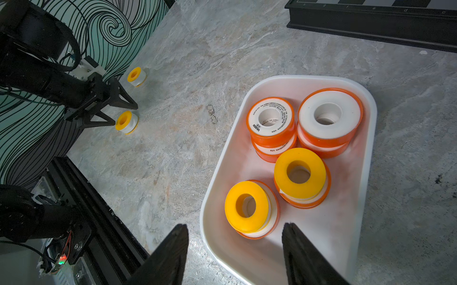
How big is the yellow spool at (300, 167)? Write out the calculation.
Actual size: about 5.7 cm
Endpoints: (296, 198), (303, 148)
Size in the image = sqrt((303 - 296)^2 + (198 - 148)^2) = 50 px
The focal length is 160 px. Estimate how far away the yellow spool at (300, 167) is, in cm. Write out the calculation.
Distance = focal length * actual size / size in the image = 160 * 5.7 / 50 = 18.2 cm
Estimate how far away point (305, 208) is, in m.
0.211
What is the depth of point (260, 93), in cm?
25.6
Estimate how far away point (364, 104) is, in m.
0.186
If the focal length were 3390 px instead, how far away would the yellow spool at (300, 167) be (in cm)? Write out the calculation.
Distance = focal length * actual size / size in the image = 3390 * 5.7 / 50 = 386.5 cm
